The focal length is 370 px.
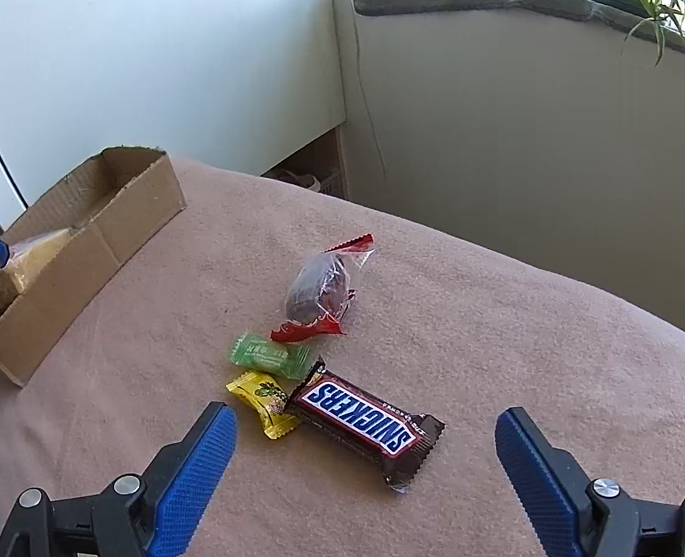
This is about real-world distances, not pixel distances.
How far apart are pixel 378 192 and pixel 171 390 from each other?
68.6 centimetres

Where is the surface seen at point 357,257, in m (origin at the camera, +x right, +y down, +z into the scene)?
(0.009, -0.013, 0.229)

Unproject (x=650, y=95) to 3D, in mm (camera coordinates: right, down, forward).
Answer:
(435, -280, 353)

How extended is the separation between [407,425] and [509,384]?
2.58 inches

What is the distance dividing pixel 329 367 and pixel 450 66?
1.836 ft

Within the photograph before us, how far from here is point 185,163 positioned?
0.43 metres

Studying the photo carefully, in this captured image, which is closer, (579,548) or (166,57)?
(579,548)

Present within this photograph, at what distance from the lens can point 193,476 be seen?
0.255 feet

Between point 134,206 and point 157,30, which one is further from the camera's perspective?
point 157,30

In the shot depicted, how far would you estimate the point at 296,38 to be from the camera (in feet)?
1.86

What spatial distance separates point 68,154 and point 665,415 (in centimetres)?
60.9

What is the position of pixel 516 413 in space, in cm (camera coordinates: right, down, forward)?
(5.0, 3.9, 9.5)

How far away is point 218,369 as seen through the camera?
0.22m

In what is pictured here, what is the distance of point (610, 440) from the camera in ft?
0.48

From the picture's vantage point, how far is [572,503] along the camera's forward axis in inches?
2.27

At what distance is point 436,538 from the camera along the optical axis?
0.14 meters

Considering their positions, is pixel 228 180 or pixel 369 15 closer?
pixel 228 180

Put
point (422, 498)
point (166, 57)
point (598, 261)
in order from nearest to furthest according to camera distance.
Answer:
1. point (422, 498)
2. point (166, 57)
3. point (598, 261)

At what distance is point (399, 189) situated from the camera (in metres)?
0.78

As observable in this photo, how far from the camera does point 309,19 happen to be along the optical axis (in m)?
0.56

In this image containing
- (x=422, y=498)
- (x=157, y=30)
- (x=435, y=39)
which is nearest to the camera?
(x=422, y=498)

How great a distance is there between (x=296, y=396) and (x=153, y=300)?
0.16 meters

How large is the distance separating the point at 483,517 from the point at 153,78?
0.56 meters
